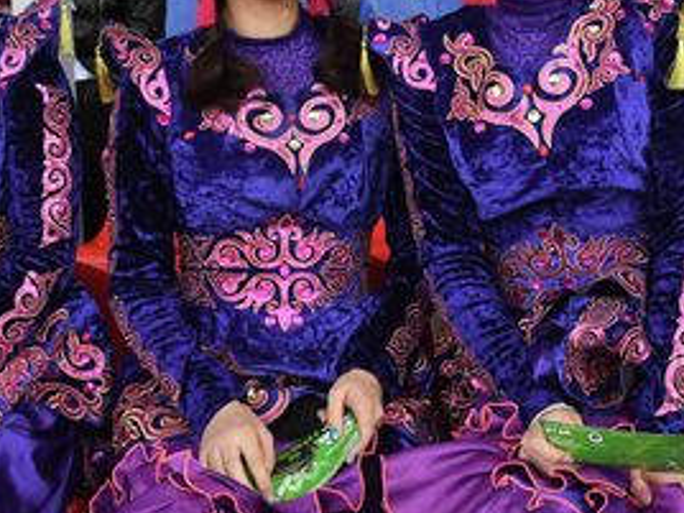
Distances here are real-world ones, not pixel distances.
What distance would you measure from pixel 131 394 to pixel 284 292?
0.28m

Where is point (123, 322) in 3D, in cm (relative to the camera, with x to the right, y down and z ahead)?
(-33, 10, 251)

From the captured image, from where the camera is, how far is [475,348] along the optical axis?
7.64ft

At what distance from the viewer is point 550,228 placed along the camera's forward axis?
8.00 ft

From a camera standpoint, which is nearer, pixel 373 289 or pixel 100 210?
pixel 373 289

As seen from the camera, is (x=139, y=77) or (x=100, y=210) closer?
(x=139, y=77)

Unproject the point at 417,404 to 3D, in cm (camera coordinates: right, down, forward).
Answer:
(11, 22, 244)

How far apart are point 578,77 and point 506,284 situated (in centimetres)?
33

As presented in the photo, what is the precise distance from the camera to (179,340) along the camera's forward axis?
7.96 feet

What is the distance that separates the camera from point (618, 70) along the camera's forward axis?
2420mm

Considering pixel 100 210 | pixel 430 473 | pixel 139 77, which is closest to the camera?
pixel 430 473

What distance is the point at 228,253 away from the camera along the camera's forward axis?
2.51 meters

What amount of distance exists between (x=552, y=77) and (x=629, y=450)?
677 mm

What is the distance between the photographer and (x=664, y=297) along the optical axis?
2280 millimetres

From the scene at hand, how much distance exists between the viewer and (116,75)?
102 inches

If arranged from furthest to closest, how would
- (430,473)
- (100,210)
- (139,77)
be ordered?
(100,210), (139,77), (430,473)

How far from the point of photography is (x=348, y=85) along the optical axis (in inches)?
99.4

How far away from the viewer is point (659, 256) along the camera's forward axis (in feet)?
7.64

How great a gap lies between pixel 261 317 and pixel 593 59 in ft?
2.05

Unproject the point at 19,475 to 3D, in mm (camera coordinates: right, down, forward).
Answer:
(-457, 310, 2399)

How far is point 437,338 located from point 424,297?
0.23 ft

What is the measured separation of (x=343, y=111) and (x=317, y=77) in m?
0.06
